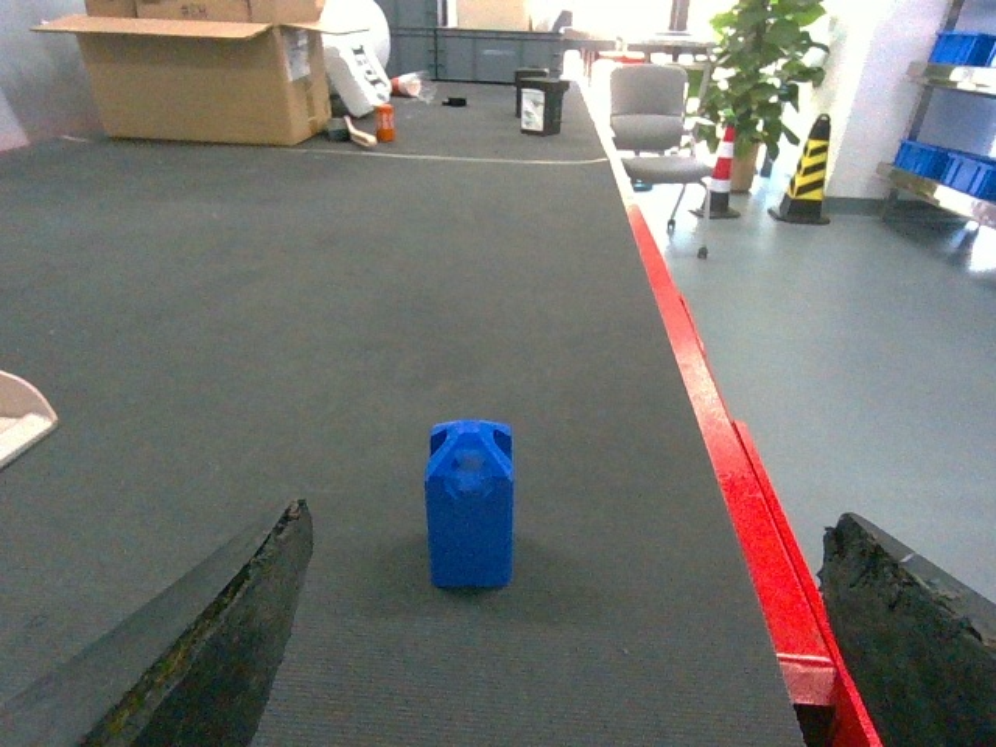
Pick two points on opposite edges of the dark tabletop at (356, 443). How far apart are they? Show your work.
Real size ~ 49.7 cm
Endpoints: (42, 443), (701, 443)
Size in pixels = 701 - 42 = 659 px
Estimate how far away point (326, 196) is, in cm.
106.8
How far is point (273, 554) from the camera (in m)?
0.09
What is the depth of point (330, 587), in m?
0.35
